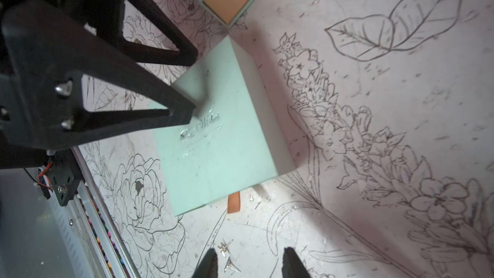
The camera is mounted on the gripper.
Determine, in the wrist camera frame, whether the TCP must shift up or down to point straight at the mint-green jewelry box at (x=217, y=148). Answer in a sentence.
To point right at the mint-green jewelry box at (x=217, y=148), the image-frame shift for the gripper is up.
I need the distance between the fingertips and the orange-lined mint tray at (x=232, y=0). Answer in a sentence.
Right now, the orange-lined mint tray at (x=232, y=0) is 165 mm from the gripper tips.
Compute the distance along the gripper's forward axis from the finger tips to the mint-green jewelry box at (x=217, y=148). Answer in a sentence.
In the pointing direction, the distance still to close between the jaws and the mint-green jewelry box at (x=217, y=148) is 53 mm.
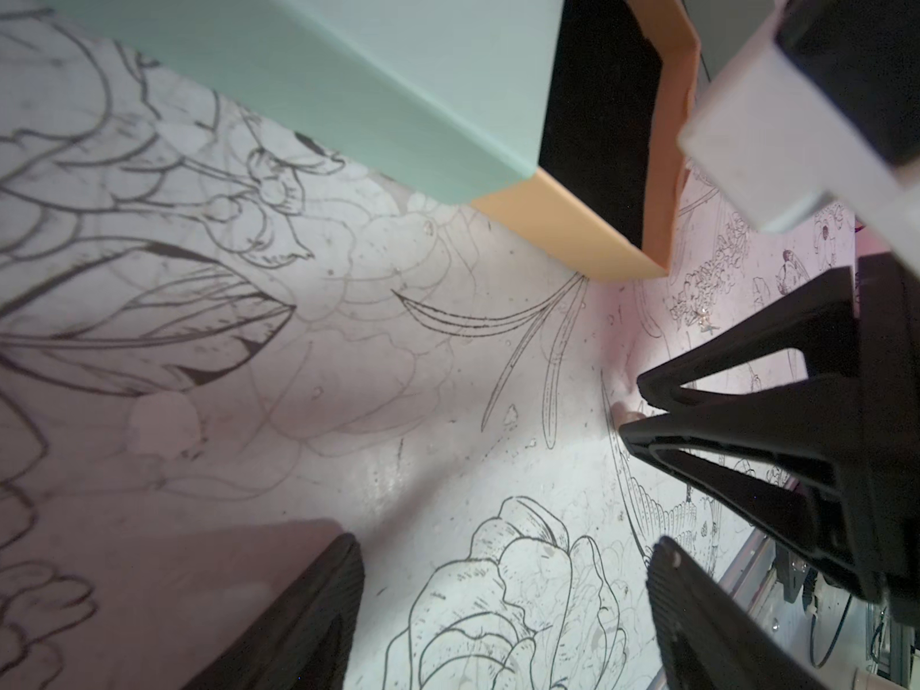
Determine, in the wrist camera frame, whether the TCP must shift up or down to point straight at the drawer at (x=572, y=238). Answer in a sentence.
To point right at the drawer at (x=572, y=238), the image-frame shift for the gripper is up.
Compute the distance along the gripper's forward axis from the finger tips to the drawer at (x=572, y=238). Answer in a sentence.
In the pointing direction, the distance still to close between the jaws and the drawer at (x=572, y=238) is 59 mm.
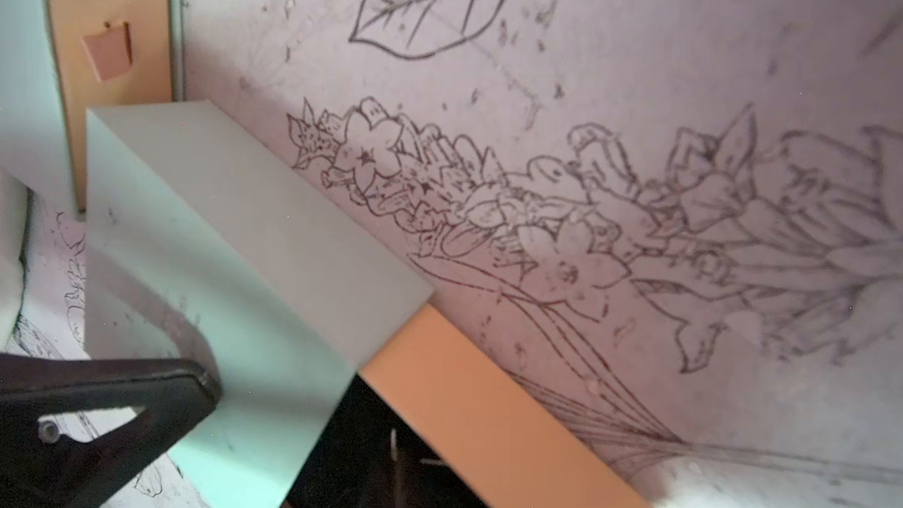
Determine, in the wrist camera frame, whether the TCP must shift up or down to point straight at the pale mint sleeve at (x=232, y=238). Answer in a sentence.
To point right at the pale mint sleeve at (x=232, y=238), the image-frame shift for the gripper is up.
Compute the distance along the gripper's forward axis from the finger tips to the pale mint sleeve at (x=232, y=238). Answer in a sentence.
In the pointing direction, the distance still to close between the jaws and the pale mint sleeve at (x=232, y=238) is 17 mm.
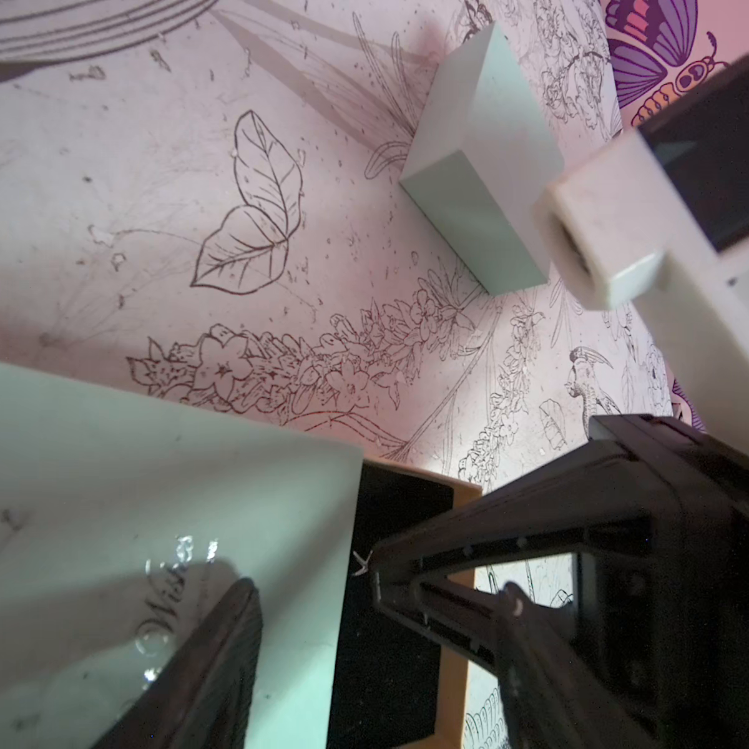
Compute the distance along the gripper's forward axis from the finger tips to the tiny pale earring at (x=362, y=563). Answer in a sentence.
In the pointing direction, the distance still to close between the jaws and the tiny pale earring at (x=362, y=563) is 34 mm.
